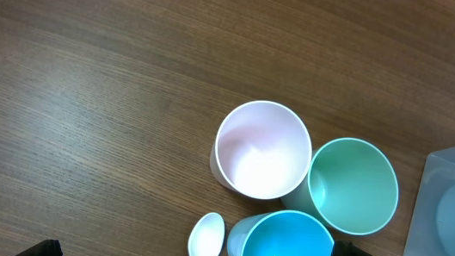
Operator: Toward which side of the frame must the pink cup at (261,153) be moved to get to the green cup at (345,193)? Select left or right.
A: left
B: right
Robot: B
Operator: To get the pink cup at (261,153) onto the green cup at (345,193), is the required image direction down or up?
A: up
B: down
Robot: B
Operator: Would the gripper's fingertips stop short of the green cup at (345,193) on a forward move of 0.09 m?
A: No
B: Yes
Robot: B
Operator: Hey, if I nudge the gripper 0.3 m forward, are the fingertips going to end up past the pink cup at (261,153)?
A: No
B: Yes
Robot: B
